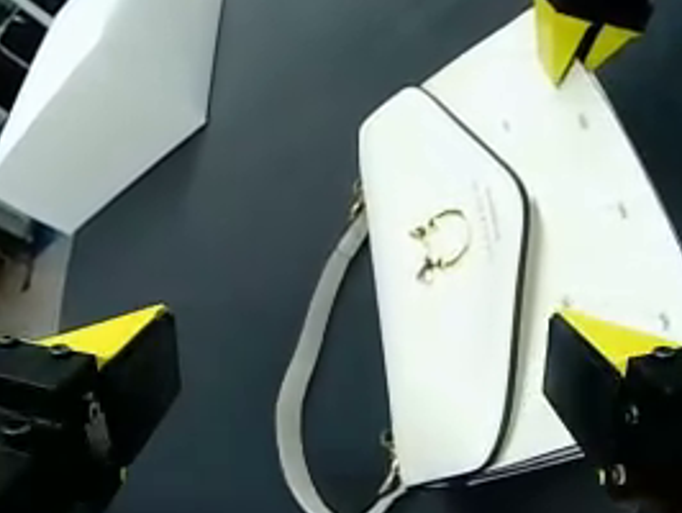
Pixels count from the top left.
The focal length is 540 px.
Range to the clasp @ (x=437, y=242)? approx. 23.6 centimeters
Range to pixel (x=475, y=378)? approx. 20.1 centimeters
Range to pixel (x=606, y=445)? approx. 8.1 centimeters
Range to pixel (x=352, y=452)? approx. 29.3 centimeters
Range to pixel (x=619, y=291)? approx. 17.4 centimeters
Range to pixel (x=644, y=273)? approx. 16.9 centimeters
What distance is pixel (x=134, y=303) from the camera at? approx. 50.4 centimeters
